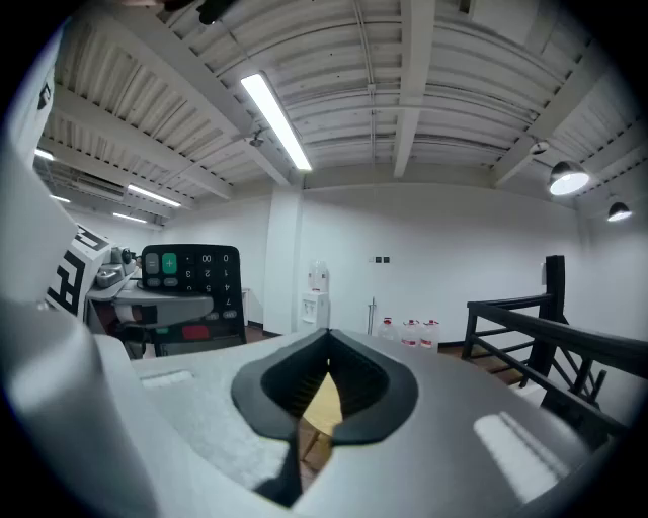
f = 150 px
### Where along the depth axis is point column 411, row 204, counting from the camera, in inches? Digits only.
79.1

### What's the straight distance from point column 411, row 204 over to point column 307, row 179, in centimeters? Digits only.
172.6

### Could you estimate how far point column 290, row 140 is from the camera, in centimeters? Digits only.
116.3

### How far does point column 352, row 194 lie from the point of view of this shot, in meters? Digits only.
2.245

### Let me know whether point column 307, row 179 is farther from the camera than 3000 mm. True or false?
False.

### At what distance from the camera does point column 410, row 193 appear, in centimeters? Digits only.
201.8

